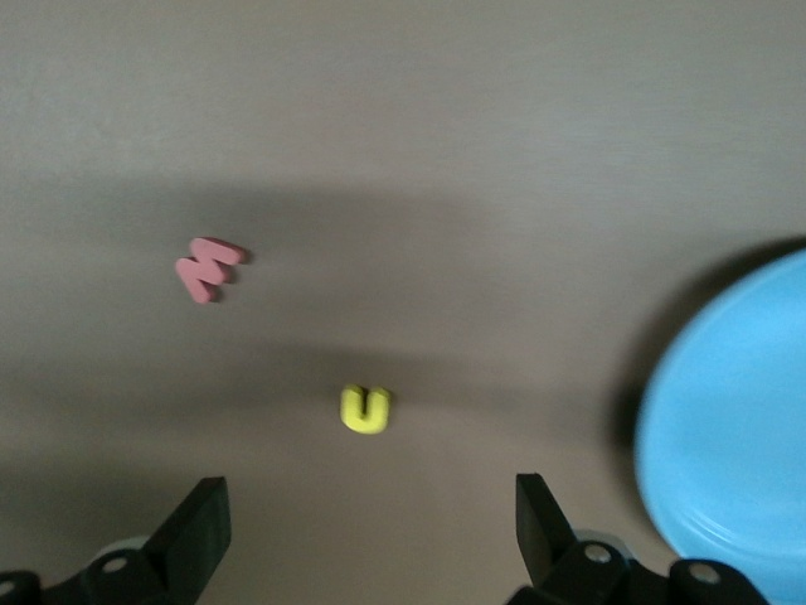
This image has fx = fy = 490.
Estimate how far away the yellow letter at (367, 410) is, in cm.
27.1
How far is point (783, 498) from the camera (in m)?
0.26
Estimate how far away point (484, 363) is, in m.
0.26
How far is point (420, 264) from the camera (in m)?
0.25
